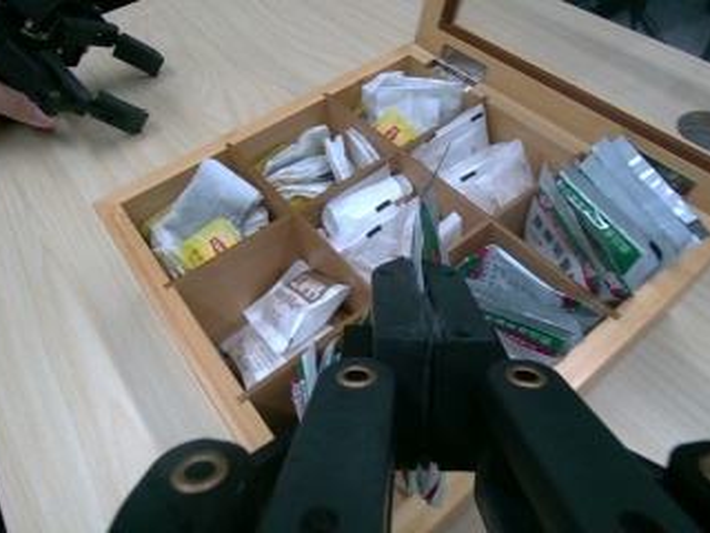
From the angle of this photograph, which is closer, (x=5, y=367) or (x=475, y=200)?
(x=475, y=200)

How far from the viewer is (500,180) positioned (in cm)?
27.2

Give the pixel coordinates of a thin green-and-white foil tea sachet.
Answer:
[427,223]

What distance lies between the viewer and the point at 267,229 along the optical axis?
0.793ft

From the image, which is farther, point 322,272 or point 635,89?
point 635,89

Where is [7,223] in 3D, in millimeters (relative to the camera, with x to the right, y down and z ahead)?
(-259, -32, 366)

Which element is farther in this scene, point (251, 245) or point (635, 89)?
point (635, 89)

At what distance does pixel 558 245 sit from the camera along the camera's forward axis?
0.23 m

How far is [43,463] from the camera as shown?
25.8cm

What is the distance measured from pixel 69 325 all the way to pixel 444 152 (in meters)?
0.26

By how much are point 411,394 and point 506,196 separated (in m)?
0.22

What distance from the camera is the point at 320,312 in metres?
0.23

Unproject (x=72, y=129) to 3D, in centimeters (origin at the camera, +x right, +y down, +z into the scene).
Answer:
(-24.8, -12.0, 42.8)

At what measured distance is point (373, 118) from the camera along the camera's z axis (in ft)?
0.99

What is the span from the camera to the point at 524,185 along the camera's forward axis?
0.917 feet

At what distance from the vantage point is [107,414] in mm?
270

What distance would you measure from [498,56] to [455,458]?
269 mm

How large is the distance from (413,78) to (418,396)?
0.864 feet
